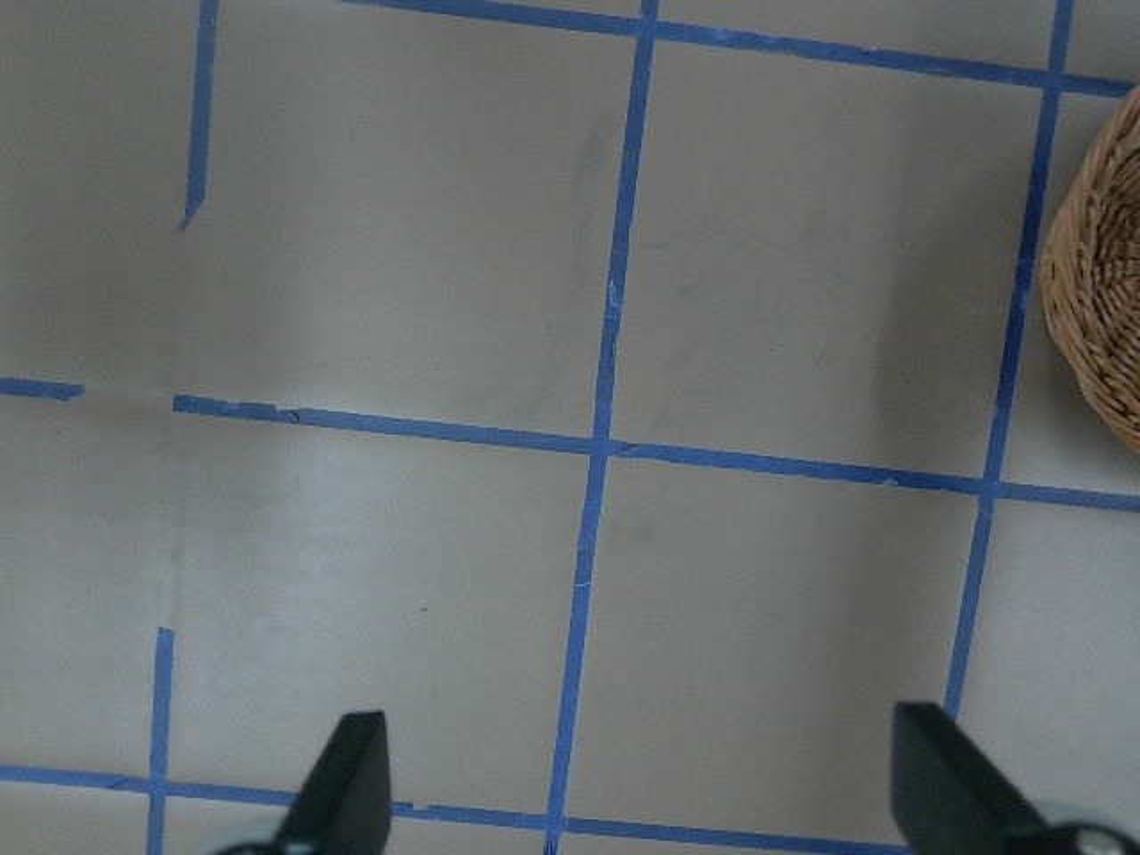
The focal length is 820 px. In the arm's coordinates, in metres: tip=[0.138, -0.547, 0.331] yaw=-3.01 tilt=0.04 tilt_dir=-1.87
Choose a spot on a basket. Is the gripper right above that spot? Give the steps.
Basket: at (1091, 253)
Going straight down, the gripper lands at: (586, 495)
Gap right in the picture ≈ 0.254 m
Gap up in the picture ≈ 0.128 m
Picture right, in the arm's axes = (cos(yaw), sin(yaw)) = (cos(-3.01), sin(-3.01)) = (-0.991, -0.131)
Picture up, in the arm's axes = (-sin(yaw), cos(yaw)) = (0.131, -0.991)
Move = gap right × picture right + gap up × picture up = 0.254 × (-0.991, -0.131) + 0.128 × (0.131, -0.991) = (-0.235, -0.160) m
Goal = tip + move = (0.138, -0.547) + (-0.235, -0.160) = (-0.097, -0.707) m
Length of the move = √((-0.235)² + (-0.160)²) = 0.284 m
Lined up (within 0.02 m)? 0.284 ≥ 0.02, so no
